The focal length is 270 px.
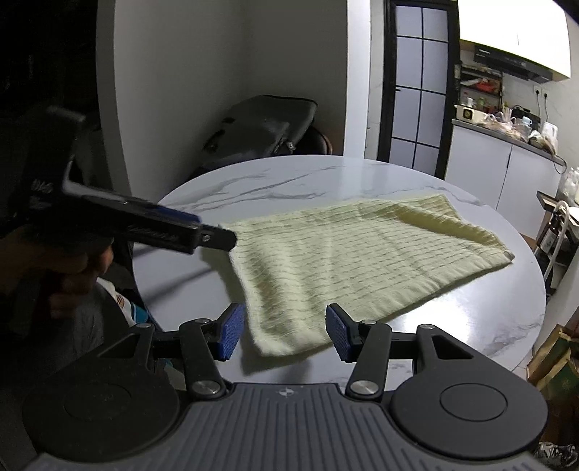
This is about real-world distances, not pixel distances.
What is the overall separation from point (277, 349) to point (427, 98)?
8.758ft

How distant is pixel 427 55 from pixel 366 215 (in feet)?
8.323

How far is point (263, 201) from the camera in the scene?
37.0 centimetres

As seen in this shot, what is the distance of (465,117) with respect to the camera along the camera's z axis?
4.951 feet

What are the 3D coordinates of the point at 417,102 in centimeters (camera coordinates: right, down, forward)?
(122.7, -135.5, 207.0)

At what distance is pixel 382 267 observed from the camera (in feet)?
0.779

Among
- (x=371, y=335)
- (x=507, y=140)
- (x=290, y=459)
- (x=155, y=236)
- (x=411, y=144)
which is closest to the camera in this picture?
(x=290, y=459)

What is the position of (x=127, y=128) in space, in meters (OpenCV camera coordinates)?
(-0.528, -0.385, 0.706)

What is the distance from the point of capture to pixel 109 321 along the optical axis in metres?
0.239

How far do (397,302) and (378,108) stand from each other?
2635 mm

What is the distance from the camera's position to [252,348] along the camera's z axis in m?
0.169

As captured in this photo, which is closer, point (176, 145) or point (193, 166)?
point (176, 145)

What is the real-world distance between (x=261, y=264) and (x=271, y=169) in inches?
11.91

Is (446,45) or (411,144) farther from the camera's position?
(411,144)

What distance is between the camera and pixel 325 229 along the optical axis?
0.295m

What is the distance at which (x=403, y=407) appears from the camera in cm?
4.7

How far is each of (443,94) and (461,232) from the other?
7.943 ft

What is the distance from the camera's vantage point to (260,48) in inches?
35.63

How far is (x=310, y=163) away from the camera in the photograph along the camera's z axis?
0.538m

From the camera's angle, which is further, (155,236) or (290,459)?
(155,236)

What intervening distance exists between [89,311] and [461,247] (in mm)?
413

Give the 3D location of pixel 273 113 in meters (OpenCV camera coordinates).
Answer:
(-0.053, -0.467, 0.872)

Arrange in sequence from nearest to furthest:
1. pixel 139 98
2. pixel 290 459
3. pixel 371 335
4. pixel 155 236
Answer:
1. pixel 290 459
2. pixel 371 335
3. pixel 155 236
4. pixel 139 98
